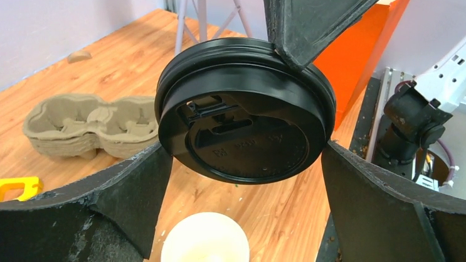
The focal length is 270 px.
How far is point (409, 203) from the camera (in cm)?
7.1
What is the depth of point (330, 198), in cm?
13.0
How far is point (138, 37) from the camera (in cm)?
76.9
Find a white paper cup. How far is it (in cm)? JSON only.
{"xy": [206, 238], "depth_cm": 29.1}
